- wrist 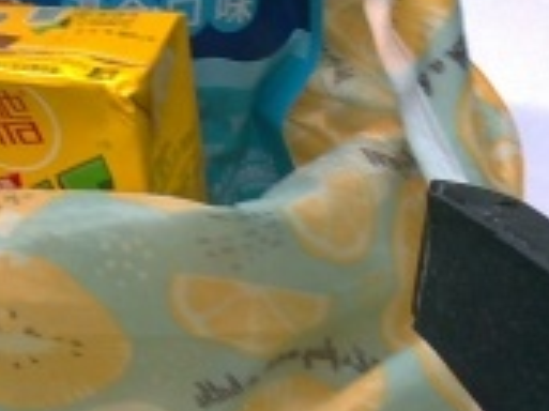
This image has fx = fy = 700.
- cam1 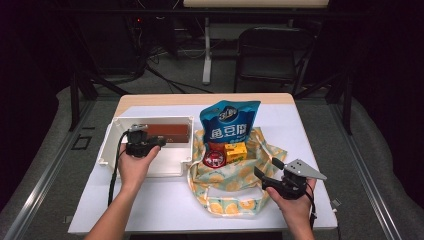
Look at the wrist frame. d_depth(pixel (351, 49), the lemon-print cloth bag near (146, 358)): 7.1 cm
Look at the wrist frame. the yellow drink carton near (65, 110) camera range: 16.1 cm
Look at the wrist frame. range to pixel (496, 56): 37.5 cm
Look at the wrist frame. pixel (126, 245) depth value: 13.5 cm
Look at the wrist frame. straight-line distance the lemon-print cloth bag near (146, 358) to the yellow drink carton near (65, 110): 6.1 cm
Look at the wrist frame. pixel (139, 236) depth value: 13.5 cm
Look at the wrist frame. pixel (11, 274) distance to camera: 13.2 cm
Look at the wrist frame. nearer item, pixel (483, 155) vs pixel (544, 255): pixel (544, 255)
